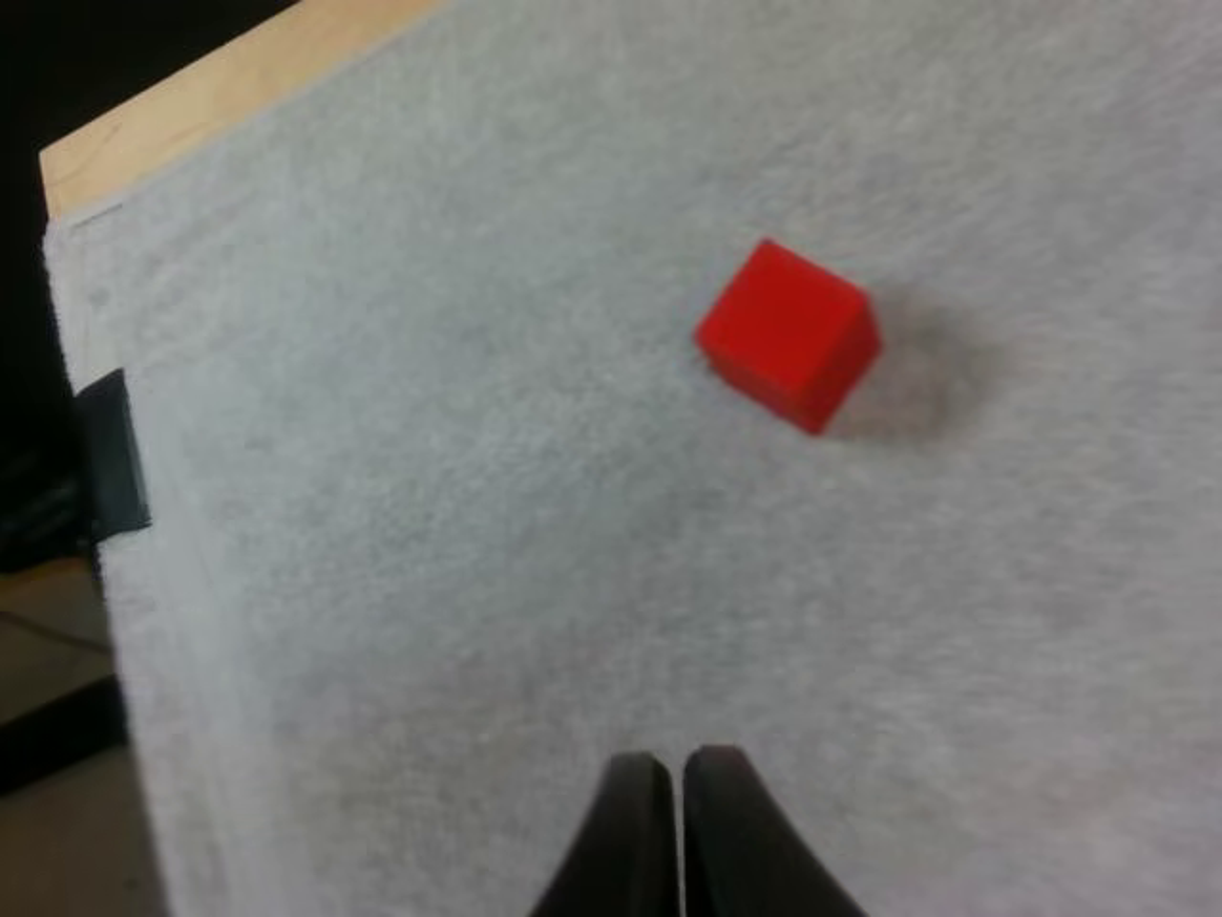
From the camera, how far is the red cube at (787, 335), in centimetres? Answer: About 34.0 cm.
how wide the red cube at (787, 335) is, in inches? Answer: About 1.9 in.
